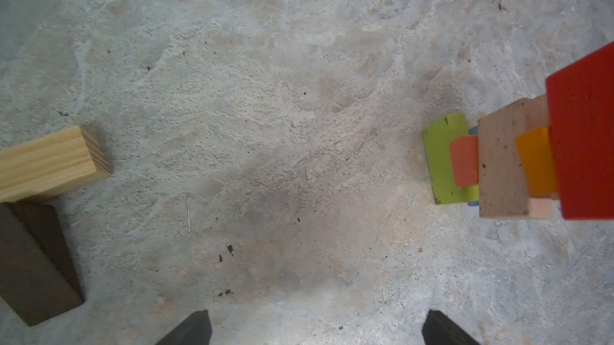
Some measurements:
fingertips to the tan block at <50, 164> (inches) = 6.8
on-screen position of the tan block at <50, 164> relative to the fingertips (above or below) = above
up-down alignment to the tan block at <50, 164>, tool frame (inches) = up: 1.6
